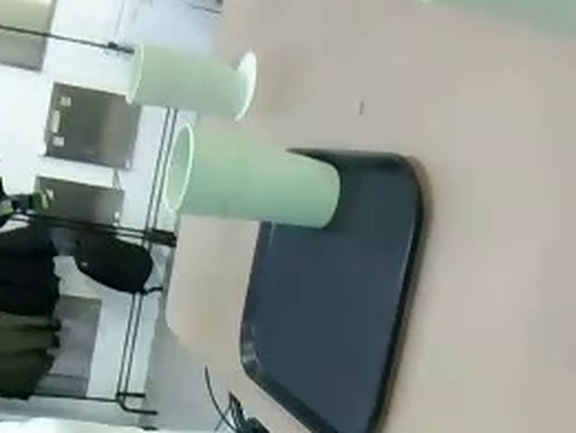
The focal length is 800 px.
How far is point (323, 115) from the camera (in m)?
0.843
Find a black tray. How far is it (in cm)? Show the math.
Pixel: (338, 299)
Edges: (303, 424), (357, 154)
Size in pixels = √((357 - 303)² + (424 - 154)²) = 275 px
True size ≈ 26.7 cm
Depth = focal length · true size / size in pixels = 800 · 26.7 / 275 = 77.7 cm
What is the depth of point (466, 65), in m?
0.594
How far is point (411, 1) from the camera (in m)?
0.684
